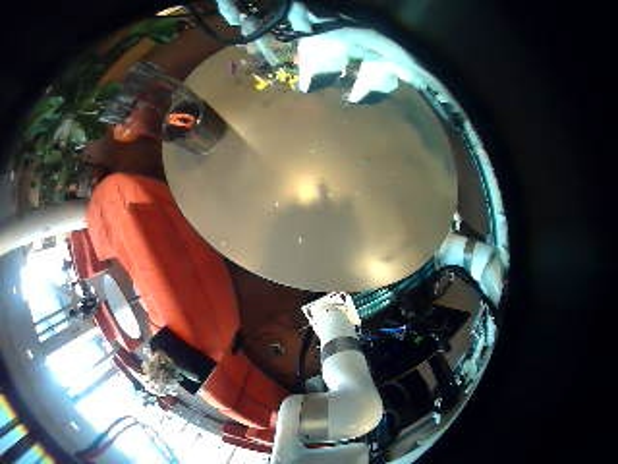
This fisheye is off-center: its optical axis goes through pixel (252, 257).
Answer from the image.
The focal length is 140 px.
What's the distance from my viewpoint to point 267,335 in cm? Roughly is fine.
=> 126
Point 145,318 vs point 280,203, which is nearer the lens?
=> point 280,203
If you measured straight from point 280,203 to point 352,318 with a ruler, what would you get in cm? Roughly is fine.
=> 37
depth from camera for point 219,265
In cm, please. Roughly is fine.
=> 106
